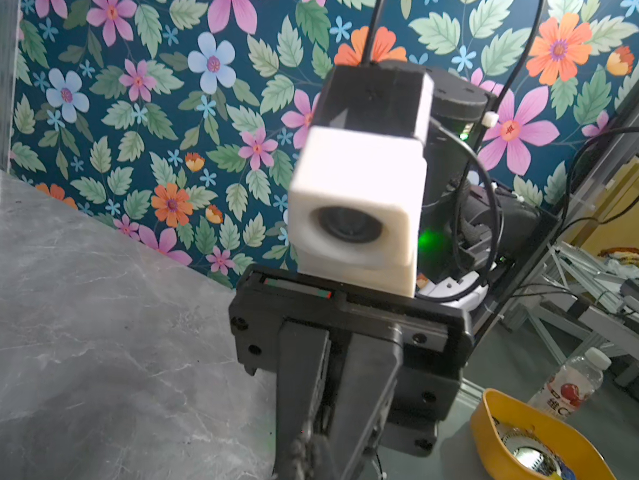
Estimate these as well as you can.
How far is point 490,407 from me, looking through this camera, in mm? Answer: 685
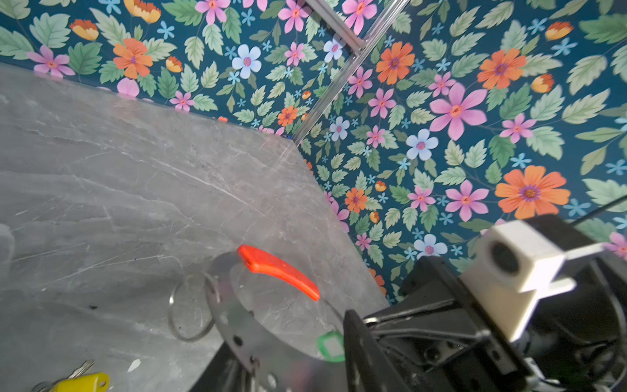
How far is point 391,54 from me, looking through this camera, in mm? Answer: 720
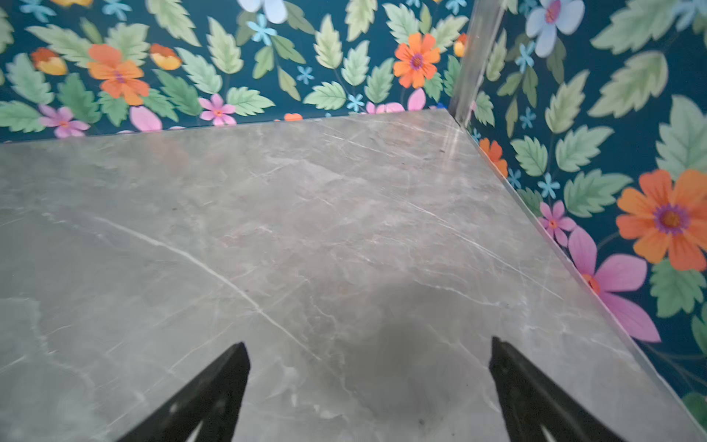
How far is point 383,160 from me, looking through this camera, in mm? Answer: 384
